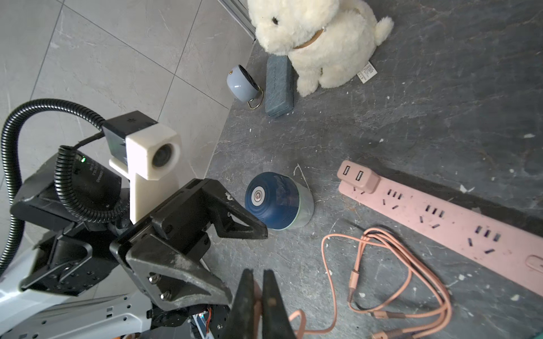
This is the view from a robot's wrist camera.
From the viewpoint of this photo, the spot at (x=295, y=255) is 360 mm away.
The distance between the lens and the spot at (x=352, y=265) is 292 mm.
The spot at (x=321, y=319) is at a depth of 304 mm.
